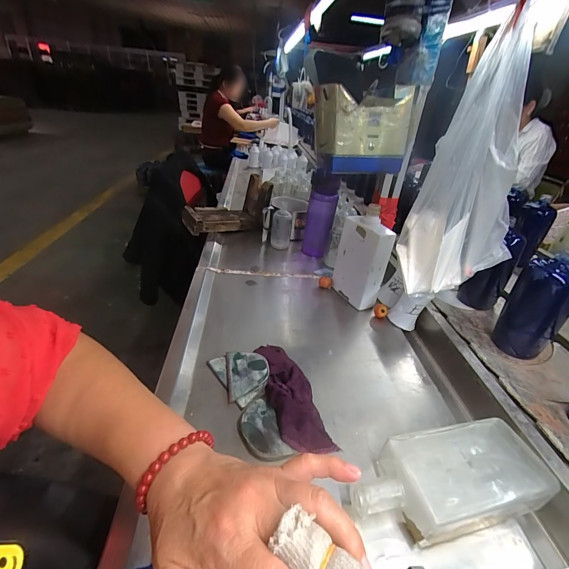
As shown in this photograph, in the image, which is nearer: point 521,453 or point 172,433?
point 172,433

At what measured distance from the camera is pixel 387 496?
0.32 m

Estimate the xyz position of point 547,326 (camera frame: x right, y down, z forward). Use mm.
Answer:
(437, 70, 504)

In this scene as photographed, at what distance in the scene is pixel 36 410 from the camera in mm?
273

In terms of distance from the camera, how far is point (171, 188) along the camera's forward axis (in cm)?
108.6

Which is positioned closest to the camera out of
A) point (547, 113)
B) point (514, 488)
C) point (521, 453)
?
point (514, 488)

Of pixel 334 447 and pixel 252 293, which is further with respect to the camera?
pixel 252 293

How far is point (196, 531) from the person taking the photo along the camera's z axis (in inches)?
7.02

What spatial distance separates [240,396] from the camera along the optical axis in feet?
1.39

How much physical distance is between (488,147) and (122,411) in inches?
19.09

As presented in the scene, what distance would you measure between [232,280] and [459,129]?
50.2 centimetres

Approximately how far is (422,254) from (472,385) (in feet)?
0.92

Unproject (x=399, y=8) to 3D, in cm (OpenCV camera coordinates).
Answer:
(18.7, -44.7, 49.0)

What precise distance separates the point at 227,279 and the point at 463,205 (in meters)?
0.48

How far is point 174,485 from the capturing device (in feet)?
0.69

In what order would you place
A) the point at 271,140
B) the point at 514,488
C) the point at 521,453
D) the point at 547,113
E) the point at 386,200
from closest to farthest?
1. the point at 514,488
2. the point at 521,453
3. the point at 386,200
4. the point at 547,113
5. the point at 271,140

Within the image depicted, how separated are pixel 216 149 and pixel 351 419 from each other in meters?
2.59

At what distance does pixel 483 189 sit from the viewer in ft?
1.33

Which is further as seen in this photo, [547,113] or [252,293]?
[547,113]

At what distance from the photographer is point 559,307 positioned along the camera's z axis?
0.48m

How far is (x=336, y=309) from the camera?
2.147 feet

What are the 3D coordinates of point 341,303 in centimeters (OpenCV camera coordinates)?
(12.5, 4.2, 67.2)

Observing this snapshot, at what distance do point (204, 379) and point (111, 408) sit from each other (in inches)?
7.55
